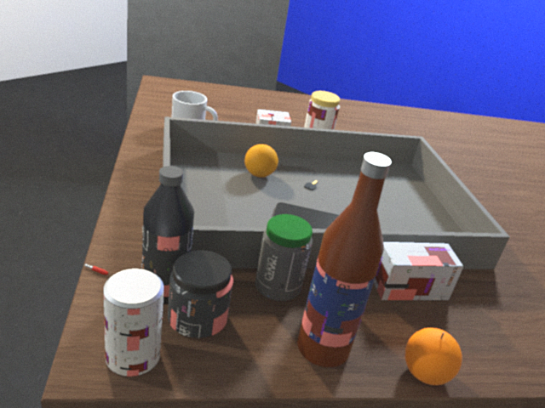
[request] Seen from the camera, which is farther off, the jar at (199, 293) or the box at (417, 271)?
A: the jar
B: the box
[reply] B
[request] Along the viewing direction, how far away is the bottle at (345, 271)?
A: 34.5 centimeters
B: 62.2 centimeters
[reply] B
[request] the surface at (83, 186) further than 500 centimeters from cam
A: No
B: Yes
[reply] A
